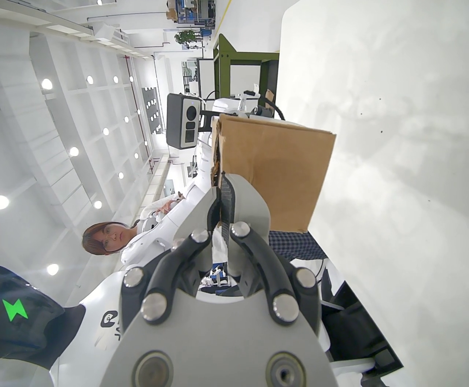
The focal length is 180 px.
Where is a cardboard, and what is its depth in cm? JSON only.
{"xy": [284, 159], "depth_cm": 14.7}
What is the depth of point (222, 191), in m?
0.120
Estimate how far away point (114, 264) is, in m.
4.361
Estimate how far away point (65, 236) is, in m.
3.617
